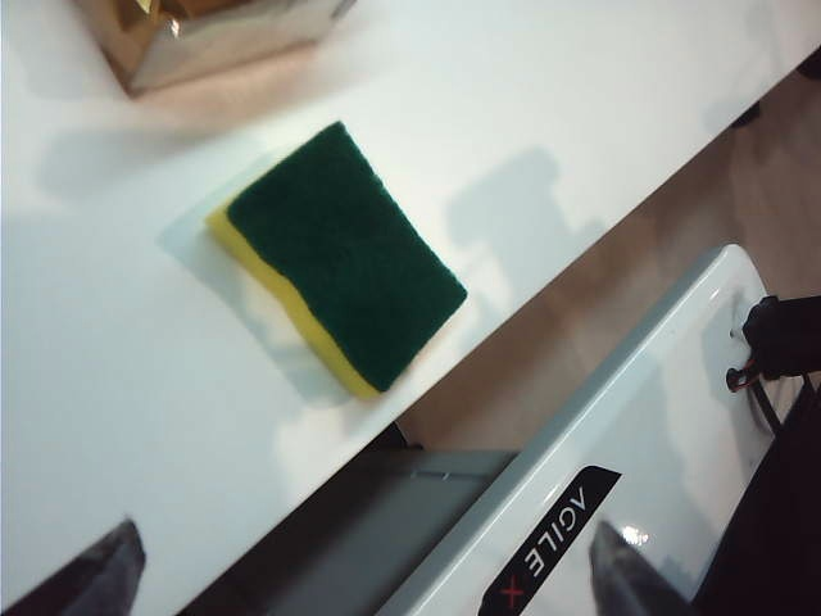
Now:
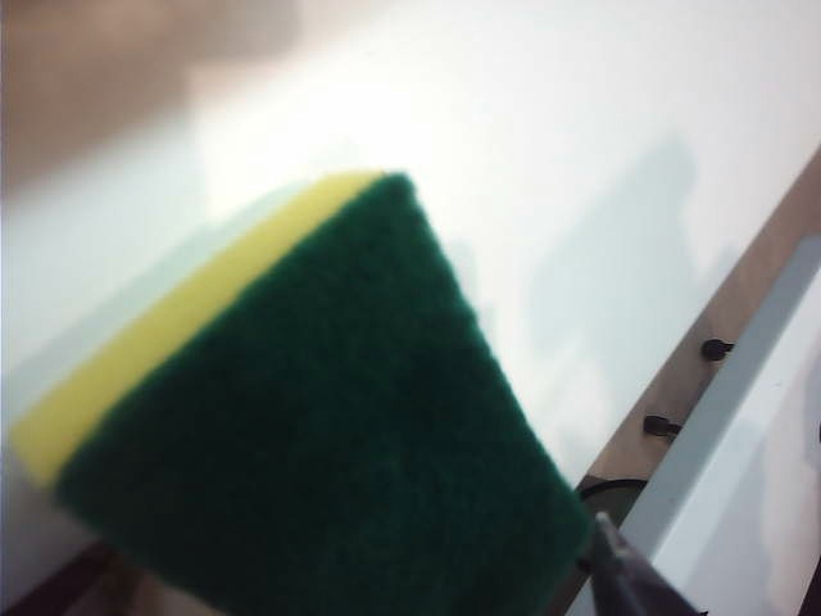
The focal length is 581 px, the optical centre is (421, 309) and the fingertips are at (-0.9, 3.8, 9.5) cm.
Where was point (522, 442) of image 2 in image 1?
[418, 245]
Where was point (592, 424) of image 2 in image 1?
[499, 295]
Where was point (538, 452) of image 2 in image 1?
[428, 251]
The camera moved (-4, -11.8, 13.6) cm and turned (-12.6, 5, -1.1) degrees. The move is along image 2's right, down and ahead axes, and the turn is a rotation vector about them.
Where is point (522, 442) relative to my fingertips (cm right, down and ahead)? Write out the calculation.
Same point in image 1: (418, 245)
Lens distortion: small
With the camera's turn undone = (418, 245) rotated by (12.6, -5, 1.1) degrees = (368, 109)
Shift in y = 109 − 442 = -333 px
Pixels from centre = 109 − 309 = -200 px
Depth = (focal length × move down − pixels from centre × move ahead) ÷ shift = (581 × (-11.8) − (-200) × 13.6) ÷ (-333) = (-6855.8 − (-2720)) ÷ (-333) = -4135.8 ÷ (-333) = 12.4 cm
Right of the camera = (x − centre x) × depth ÷ focal length = (522 − 421) × 12.4 ÷ 581 = 2.2 cm
Down from the camera = (y − centre y) × depth ÷ focal length = (442 − 309) × 12.4 ÷ 581 = 2.8 cm
Offset = (right, down, depth) − fingertips = (2.2, 2.8, 12.4) − (-0.9, 3.8, 9.5) = (3.1, -1.0, 2.9) cm
Between the fingers? no
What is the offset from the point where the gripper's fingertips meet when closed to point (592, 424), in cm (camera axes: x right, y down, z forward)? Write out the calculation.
Same point in image 1: (499, 295)
Lens distortion: small
With the camera's turn undone = (499, 295) rotated by (12.6, -5, 1.1) degrees = (451, 166)
Shift in y = 166 − 424 = -258 px
Pixels from centre = 166 − 309 = -143 px
Depth = (focal length × move down − pixels from centre × move ahead) ÷ shift = (581 × (-11.8) − (-143) × 13.6) ÷ (-258) = (-6855.8 − (-1944.8)) ÷ (-258) = -4911 ÷ (-258) = 19.0 cm
Right of the camera = (x − centre x) × depth ÷ focal length = (592 − 421) × 19.0 ÷ 581 = 5.6 cm
Down from the camera = (y − centre y) × depth ÷ focal length = (424 − 309) × 19.0 ÷ 581 = 3.8 cm
Offset = (right, down, depth) − fingertips = (5.6, 3.8, 19.0) − (-0.9, 3.8, 9.5) = (6.5, 0.0, 9.5) cm
Between the fingers? no
